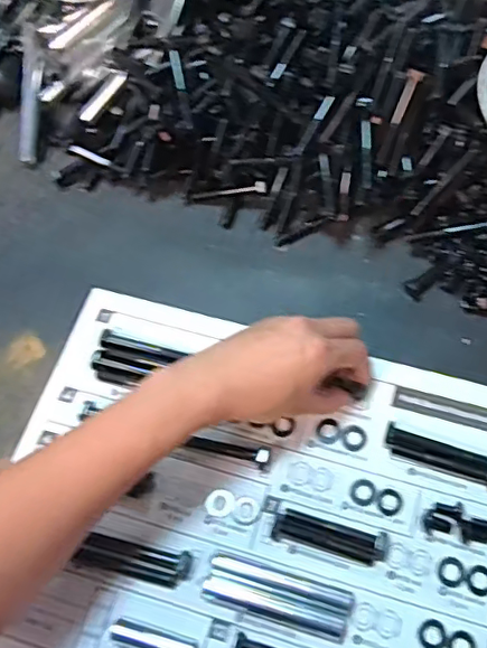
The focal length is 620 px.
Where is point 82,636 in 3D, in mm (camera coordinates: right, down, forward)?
(-107, 210, 444)

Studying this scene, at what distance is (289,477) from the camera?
1.559 feet

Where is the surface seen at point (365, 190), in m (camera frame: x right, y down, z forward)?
(0.098, -0.107, 0.490)

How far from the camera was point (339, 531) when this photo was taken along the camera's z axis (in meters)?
0.454

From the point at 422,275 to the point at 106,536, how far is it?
321 mm

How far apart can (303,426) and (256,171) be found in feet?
0.754

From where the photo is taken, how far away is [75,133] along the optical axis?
602 mm

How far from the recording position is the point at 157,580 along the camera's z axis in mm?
455

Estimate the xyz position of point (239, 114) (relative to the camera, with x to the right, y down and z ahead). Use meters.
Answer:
(-0.003, -0.185, 0.548)

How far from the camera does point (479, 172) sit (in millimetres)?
486

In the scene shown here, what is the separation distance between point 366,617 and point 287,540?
0.244 feet

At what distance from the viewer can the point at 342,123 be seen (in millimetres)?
506

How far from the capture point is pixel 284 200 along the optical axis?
0.554m

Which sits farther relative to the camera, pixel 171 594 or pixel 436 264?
pixel 436 264

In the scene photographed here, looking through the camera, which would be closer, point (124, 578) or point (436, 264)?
point (124, 578)

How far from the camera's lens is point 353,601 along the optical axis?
431 mm

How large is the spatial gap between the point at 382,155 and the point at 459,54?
0.339 ft

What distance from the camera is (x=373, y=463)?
46.9 centimetres

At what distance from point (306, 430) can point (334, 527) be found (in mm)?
74

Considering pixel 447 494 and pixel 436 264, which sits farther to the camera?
pixel 436 264

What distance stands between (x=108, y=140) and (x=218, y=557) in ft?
1.263
